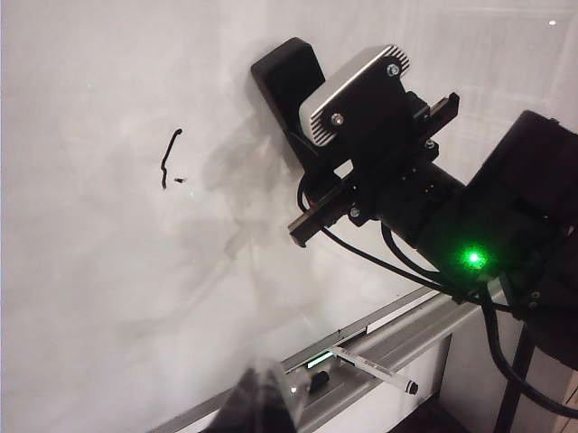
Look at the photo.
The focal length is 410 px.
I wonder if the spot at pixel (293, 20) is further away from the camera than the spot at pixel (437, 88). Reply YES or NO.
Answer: NO
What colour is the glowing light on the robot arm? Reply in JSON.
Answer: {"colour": "green"}
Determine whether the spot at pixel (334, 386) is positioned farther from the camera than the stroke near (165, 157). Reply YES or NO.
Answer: YES
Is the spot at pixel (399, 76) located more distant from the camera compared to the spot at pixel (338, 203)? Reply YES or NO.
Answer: NO
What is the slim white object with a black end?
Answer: A marker pen
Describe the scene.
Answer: A black robot arm holding a dark block-shaped object reaches towards a whiteboard that has a short black line and a small mark on it. A pen rests on the metal ledge along the board's lower edge, and the blurry tip of a gripper shows at the bottom of the view.
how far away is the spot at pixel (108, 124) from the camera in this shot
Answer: 287 millimeters
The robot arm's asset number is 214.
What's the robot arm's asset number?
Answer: The robot arm's asset number is 214.
